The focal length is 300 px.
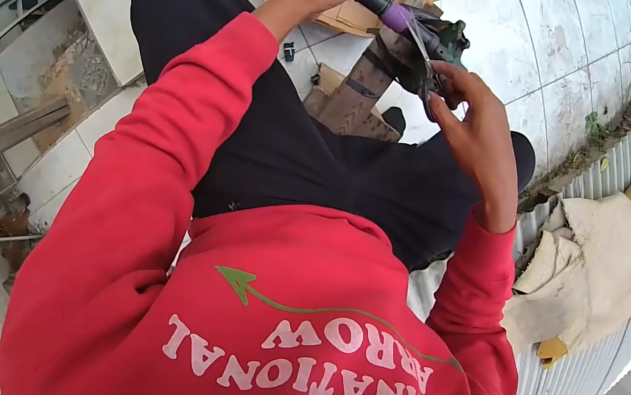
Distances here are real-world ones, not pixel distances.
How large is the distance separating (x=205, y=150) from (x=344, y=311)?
23.2 cm

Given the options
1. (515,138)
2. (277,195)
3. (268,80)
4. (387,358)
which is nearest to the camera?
(387,358)

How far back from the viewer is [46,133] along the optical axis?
86.4cm

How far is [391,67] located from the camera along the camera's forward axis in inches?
17.97

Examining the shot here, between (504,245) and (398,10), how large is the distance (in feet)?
1.017

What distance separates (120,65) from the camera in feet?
2.187

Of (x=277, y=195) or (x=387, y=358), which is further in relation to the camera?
(x=277, y=195)

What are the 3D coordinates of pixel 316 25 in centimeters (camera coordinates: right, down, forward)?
(1.5, -46.9, 73.3)

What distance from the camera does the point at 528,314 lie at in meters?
0.946

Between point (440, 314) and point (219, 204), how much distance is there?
1.154 ft

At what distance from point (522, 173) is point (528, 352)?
3.903 ft

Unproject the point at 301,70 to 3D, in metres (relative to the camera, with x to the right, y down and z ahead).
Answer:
(-0.032, -0.344, 0.772)

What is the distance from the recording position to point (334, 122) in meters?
0.519

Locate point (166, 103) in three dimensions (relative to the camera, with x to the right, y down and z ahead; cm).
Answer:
(-15.5, -10.0, 27.8)

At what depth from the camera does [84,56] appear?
2.539 ft

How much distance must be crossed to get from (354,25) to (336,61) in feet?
0.393

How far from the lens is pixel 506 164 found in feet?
0.892

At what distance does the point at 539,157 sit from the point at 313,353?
1.290 metres

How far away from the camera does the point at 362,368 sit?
0.192 meters

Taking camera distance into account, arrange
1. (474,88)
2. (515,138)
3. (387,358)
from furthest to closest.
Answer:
1. (515,138)
2. (474,88)
3. (387,358)

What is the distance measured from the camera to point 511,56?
0.798 meters

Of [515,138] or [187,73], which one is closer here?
[187,73]

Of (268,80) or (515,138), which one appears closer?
(268,80)
